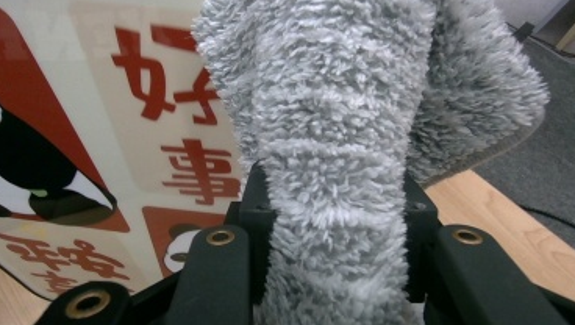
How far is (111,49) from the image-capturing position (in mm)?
130

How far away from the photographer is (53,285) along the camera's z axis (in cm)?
30.6

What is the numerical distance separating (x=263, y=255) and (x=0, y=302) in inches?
16.35

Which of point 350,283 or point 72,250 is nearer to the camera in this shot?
point 350,283

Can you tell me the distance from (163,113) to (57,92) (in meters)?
0.05

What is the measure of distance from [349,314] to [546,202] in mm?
1212

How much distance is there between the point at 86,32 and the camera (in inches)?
5.00

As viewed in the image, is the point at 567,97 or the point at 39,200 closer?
the point at 39,200

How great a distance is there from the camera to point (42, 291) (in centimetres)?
32.2

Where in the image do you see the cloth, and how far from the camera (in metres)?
(341, 96), 0.073 metres

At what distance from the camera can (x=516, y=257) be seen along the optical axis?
1.088 ft

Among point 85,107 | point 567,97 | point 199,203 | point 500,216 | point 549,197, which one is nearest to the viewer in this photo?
point 85,107

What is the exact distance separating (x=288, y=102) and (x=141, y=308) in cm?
5.1

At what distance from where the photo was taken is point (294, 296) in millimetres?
73

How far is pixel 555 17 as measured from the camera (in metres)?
1.25

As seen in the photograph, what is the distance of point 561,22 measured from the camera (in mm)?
1237

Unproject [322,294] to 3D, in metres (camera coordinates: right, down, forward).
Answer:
(0.007, 0.028, 0.071)

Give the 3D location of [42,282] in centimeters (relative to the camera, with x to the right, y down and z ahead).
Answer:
(-21.8, 10.7, 30.5)
